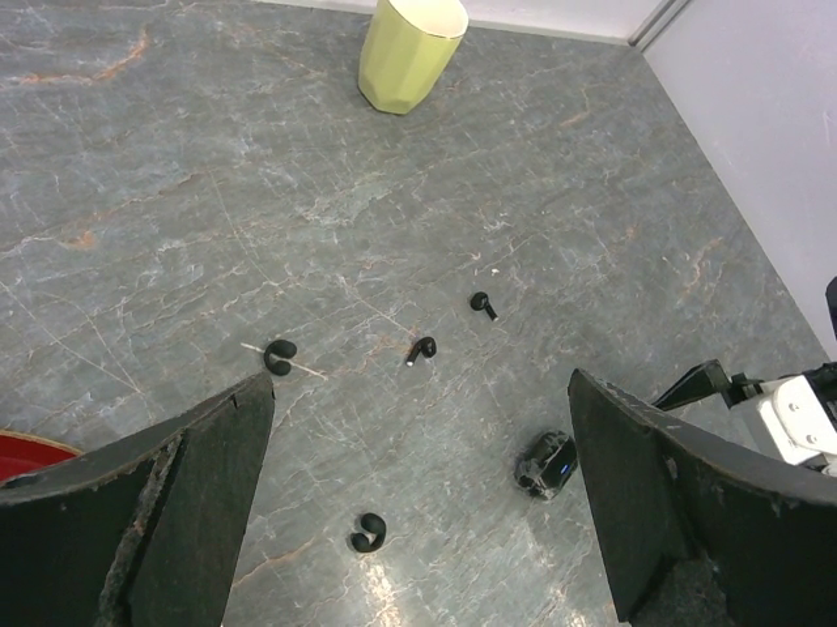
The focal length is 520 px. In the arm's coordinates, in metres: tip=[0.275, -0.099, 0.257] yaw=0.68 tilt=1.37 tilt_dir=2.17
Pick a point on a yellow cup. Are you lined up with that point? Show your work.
Yellow cup: pixel (411, 52)
Where the gripper would land if lowered vertically: (285, 496)
Gap right in the image ≈ 0.050 m
Gap up in the image ≈ 0.374 m
Image right, in the arm's axes = (cos(yaw), sin(yaw)) = (cos(0.68), sin(0.68)) = (0.778, 0.629)
Image up, in the arm's axes = (-sin(yaw), cos(yaw)) = (-0.629, 0.778)
Move = gap right × image right + gap up × image up = 0.050 × (0.778, 0.629) + 0.374 × (-0.629, 0.778) = (-0.196, 0.322) m
Target = tip + move = (0.275, -0.099) + (-0.196, 0.322) = (0.079, 0.223) m
Distance to move = √((-0.196)² + 0.322²) = 0.377 m
Lined up (within 0.02 m)? 0.377 ≥ 0.02, so no
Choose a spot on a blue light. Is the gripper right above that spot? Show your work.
Blue light: pixel (565, 468)
Where the gripper would land if lowered vertically: (285, 496)
Gap right in the image ≈ 0.223 m
Gap up in the image ≈ 0.031 m
Image right, in the arm's axes = (cos(yaw), sin(yaw)) = (cos(0.68), sin(0.68)) = (0.778, 0.629)
Image up, in the arm's axes = (-sin(yaw), cos(yaw)) = (-0.629, 0.778)
Move = gap right × image right + gap up × image up = 0.223 × (0.778, 0.629) + 0.031 × (-0.629, 0.778) = (0.154, 0.164) m
Target = tip + move = (0.275, -0.099) + (0.154, 0.164) = (0.429, 0.065) m
Distance to move = √(0.154² + 0.164²) = 0.225 m
Lined up (within 0.02 m)? 0.225 ≥ 0.02, so no
